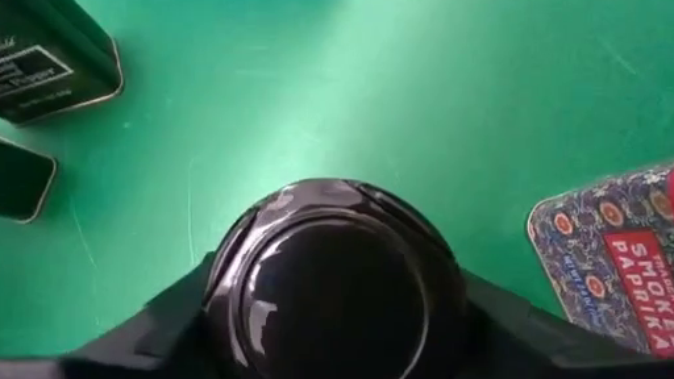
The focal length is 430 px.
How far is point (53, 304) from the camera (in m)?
0.185
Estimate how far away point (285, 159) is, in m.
0.183
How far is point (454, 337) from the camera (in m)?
0.070
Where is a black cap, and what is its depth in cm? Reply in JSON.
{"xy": [335, 305], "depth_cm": 7.0}
